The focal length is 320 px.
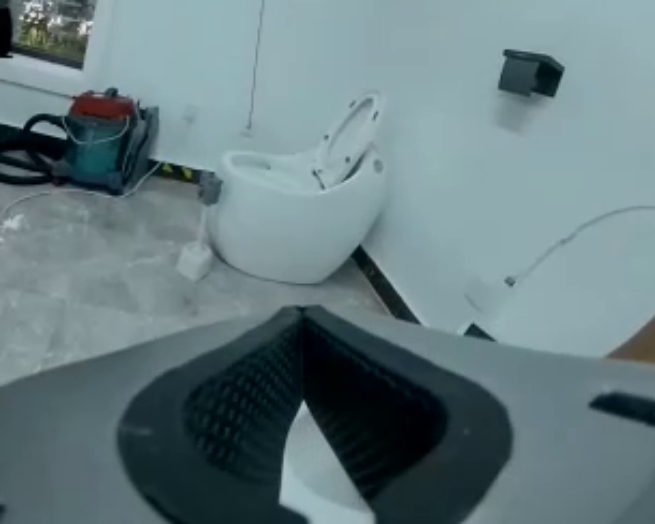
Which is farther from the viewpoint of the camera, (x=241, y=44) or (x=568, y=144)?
(x=241, y=44)

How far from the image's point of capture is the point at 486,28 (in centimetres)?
98.0

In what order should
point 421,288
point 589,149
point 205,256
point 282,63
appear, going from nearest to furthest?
point 589,149 → point 205,256 → point 421,288 → point 282,63

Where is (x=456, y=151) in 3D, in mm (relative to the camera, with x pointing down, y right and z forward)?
(-402, 510, 1172)

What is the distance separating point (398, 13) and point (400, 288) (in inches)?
57.65

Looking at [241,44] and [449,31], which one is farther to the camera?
[241,44]

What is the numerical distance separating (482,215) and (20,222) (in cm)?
170.2

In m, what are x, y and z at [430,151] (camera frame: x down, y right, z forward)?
(-0.446, 0.447, 1.293)

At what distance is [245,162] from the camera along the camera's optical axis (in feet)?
4.247

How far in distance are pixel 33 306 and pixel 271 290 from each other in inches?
32.34

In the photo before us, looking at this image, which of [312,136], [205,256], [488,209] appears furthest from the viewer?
[312,136]

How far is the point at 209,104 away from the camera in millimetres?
1528

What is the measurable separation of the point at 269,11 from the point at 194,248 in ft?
4.157

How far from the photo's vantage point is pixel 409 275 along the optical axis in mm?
1409

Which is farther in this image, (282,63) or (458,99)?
(282,63)

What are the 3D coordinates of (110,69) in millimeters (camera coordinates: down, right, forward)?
(-910, -1125, 1229)

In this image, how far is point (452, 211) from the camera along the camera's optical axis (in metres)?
1.207

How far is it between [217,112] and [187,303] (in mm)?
1087

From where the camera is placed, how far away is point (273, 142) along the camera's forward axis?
1789 millimetres

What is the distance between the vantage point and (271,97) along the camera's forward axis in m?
1.613

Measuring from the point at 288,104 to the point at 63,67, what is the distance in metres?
1.369

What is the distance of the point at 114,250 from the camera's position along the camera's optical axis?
43.27 inches

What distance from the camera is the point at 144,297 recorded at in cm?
100.9
